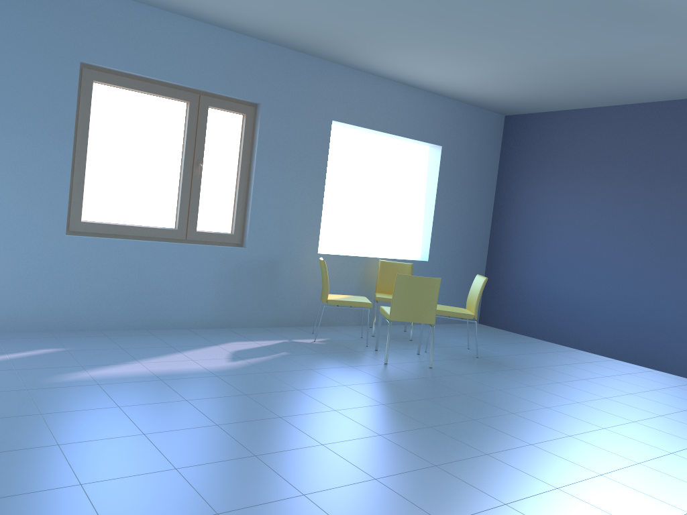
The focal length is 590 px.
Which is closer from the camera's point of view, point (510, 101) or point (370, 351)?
point (370, 351)

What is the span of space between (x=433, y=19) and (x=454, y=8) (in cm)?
26

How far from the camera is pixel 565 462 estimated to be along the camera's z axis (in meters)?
2.89

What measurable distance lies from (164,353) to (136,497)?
2081 mm

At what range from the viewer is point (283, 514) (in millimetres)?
2083

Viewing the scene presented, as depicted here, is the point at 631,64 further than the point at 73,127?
Yes

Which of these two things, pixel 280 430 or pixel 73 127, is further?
pixel 73 127

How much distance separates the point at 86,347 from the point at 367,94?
11.3 feet

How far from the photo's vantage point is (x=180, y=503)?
6.82 feet

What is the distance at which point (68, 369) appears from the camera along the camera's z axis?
3.49 meters

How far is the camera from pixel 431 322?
4579mm

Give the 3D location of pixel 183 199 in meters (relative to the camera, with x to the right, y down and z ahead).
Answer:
(-1.32, -0.48, 4.89)

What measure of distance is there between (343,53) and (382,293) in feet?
7.58

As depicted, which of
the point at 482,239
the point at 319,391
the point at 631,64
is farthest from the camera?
the point at 482,239

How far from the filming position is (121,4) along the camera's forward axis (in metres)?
4.39

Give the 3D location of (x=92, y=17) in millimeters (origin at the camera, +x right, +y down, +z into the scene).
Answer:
(-1804, -1732, 4284)

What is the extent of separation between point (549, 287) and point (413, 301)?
8.37 ft

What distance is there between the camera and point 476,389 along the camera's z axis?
13.4ft

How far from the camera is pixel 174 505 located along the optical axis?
81.2 inches

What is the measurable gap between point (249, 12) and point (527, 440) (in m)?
3.48

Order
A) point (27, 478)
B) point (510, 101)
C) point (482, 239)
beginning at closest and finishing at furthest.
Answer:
point (27, 478)
point (510, 101)
point (482, 239)

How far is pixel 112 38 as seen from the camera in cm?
438

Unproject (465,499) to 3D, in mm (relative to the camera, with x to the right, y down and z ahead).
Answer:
(483, 963, 2362)
